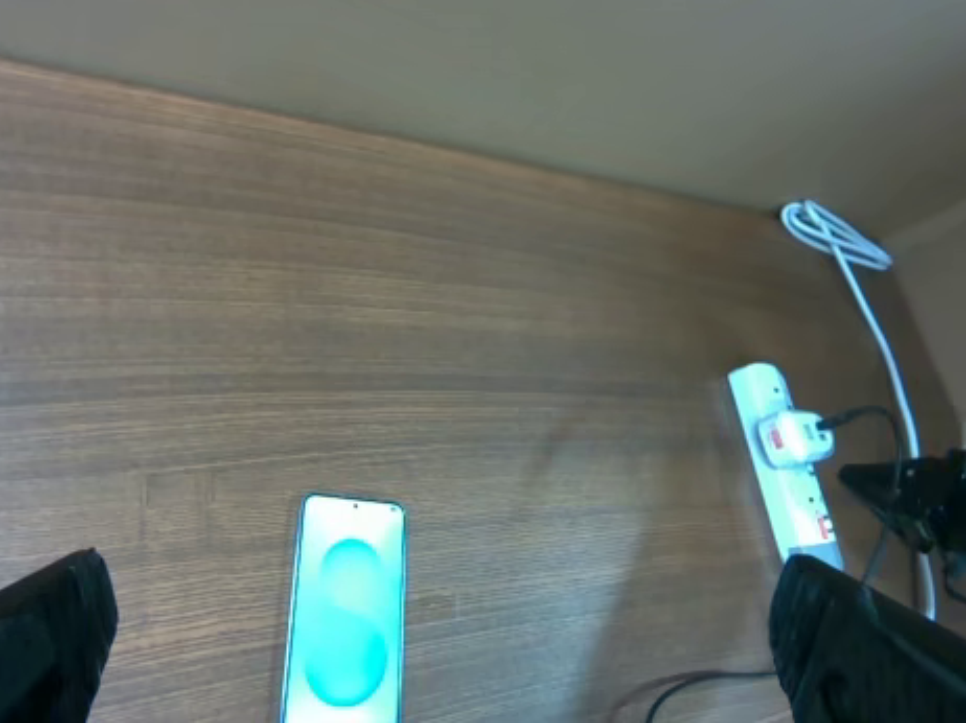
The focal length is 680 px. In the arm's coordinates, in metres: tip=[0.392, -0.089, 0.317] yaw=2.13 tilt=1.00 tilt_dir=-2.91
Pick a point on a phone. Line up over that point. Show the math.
Phone: pixel (348, 609)
Going straight down, the gripper lands at: (170, 659)
Gap right in the picture ~ 0.095 m
Gap up in the picture ~ 0.030 m
Picture right, in the arm's axes = (cos(yaw), sin(yaw)) = (cos(2.13), sin(2.13)) = (-0.531, 0.848)
Picture up, in the arm's axes = (-sin(yaw), cos(yaw)) = (-0.848, -0.531)
Move = gap right * picture right + gap up * picture up = 0.095 * (-0.531, 0.848) + 0.030 * (-0.848, -0.531) = (-0.076, 0.065) m
Goal = tip + move = (0.392, -0.089) + (-0.076, 0.065) = (0.316, -0.024) m
Distance to move = sqrt((-0.076)**2 + 0.065**2) = 0.100 m
Already lined up (within 0.02 m)? 0.100 >= 0.02, so no
